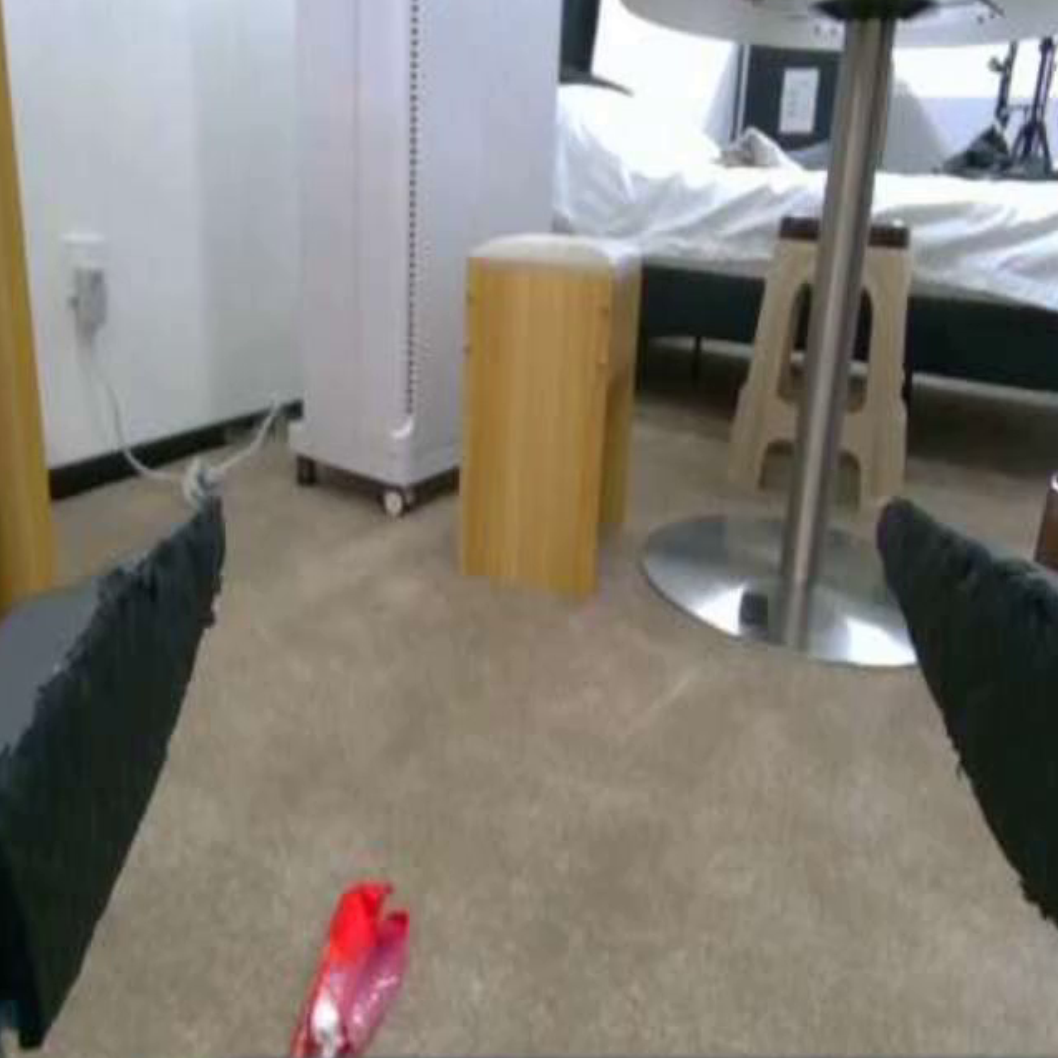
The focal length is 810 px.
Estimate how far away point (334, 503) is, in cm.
161.8
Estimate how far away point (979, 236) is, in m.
2.063
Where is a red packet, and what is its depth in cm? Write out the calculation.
Location: (359, 977)
Endpoints: (320, 965), (399, 990)
Span in pixels = √((399 − 320)² + (990 − 965)²) = 83 px
Actual span ≈ 6.7 cm
Distance = focal length × actual span / span in pixels = 810 × 6.7 / 83 = 65.4 cm
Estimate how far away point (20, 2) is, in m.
1.395
